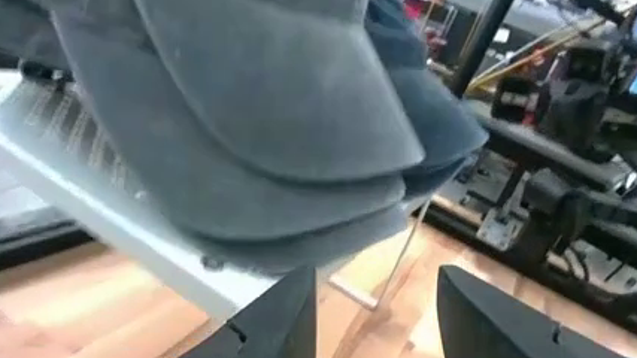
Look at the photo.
Distance of the grey cap at pixel (227, 76) from the lens (cm)?
~21.8 cm
Calculate the distance from the spot at (348, 14) to the grey cap at pixel (227, 76). Use cm.
~7.7 cm
What's farther from the viewpoint: the spot at (348, 14) or the spot at (476, 328)?
the spot at (348, 14)
need distance the spot at (293, 324) to the spot at (358, 85)
Use cm.
~18.6 cm
